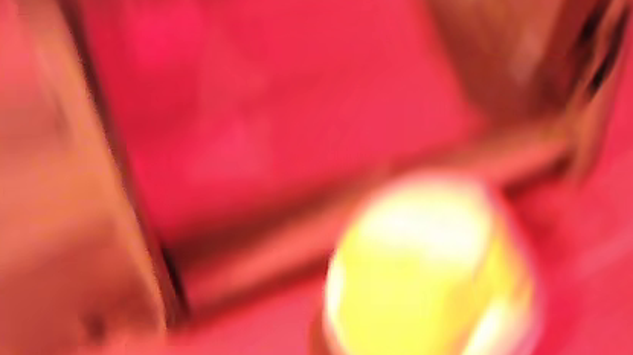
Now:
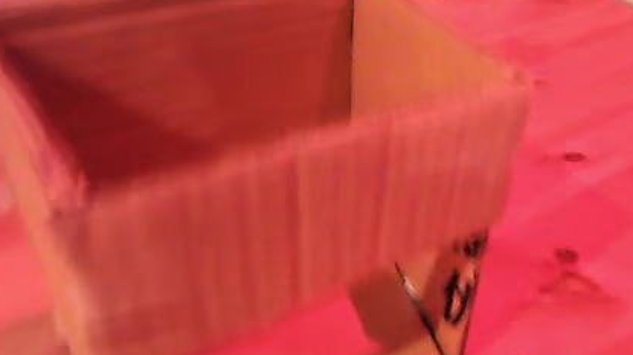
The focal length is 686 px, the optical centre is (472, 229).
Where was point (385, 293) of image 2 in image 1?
[489, 51]
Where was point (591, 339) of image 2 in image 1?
out of view
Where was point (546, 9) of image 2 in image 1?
out of view
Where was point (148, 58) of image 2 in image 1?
out of view
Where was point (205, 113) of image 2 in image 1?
out of view
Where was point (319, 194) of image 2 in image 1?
out of view
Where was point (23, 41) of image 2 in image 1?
out of view
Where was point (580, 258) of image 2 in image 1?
out of view
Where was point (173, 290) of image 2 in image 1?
out of view
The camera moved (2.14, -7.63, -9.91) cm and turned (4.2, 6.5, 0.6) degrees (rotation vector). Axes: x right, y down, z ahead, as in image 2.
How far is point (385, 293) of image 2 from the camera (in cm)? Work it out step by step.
Match in image 1: (489, 51)
Lens distortion: small
Without the rotation = (489, 51) rotated by (-4.2, -6.5, -0.6) degrees = (410, 103)
Parallax in y = 103 − 293 = -190 px
Pixels from centre = 103 − 229 = -126 px
Depth = (focal length × move down − pixels from centre × move ahead) ÷ parallax = (686 × (-7.63) − (-126) × (-9.91)) ÷ (-190) = (-5234.18 − 1248.66) ÷ (-190) = -6482.84 ÷ (-190) = 34.1 cm
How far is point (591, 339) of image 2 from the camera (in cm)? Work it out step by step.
Match in image 1: out of view, so can't triangulate
Estimated depth ≈ 38.6 cm
